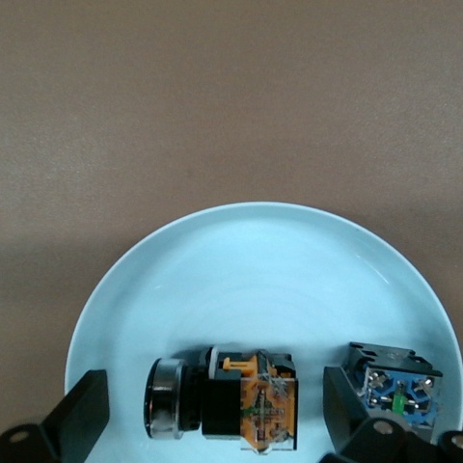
how far should the hand go to the side and up or down to be in front of the orange switch located at [235, 396]
No need to be exact. If something is missing from the image, reply "can't see it".
=> 8 millimeters to the right and 5 millimeters down, roughly.
Robot, how far are your fingertips from the tape? No need to be exact. If something is missing from the image, reply "can't see it".
=> can't see it
